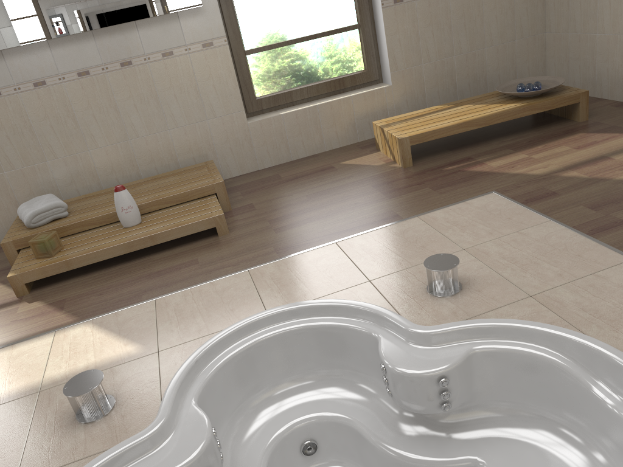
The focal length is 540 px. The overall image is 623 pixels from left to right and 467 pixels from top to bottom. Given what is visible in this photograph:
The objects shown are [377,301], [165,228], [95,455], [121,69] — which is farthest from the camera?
[121,69]

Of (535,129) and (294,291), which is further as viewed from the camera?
(535,129)

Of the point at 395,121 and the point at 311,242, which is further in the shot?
the point at 395,121

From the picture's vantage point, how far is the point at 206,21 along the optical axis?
396cm

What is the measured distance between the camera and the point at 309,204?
3561 mm

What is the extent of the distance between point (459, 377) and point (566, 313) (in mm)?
475

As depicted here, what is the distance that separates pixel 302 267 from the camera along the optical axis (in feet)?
9.11

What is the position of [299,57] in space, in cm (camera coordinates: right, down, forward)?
(-10, -145, 443)

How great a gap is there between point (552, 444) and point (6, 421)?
6.82 feet

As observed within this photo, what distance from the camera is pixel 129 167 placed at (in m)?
4.17

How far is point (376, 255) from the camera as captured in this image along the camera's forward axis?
2.75 meters

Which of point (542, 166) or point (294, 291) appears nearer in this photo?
point (294, 291)

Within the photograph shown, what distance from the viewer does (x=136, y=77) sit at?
3.95 m

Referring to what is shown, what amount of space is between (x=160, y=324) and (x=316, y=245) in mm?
934

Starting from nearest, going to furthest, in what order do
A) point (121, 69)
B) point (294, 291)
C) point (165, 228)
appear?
point (294, 291) < point (165, 228) < point (121, 69)

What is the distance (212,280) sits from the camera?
9.32 feet

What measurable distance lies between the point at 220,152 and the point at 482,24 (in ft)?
8.13

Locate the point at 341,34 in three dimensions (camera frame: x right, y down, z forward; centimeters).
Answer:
(24, -165, 446)

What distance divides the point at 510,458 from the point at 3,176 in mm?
3767

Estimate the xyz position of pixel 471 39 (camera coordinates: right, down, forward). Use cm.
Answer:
(136, -165, 461)

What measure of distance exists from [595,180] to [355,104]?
2080mm

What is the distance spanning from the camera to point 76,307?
287cm

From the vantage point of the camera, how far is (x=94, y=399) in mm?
2005
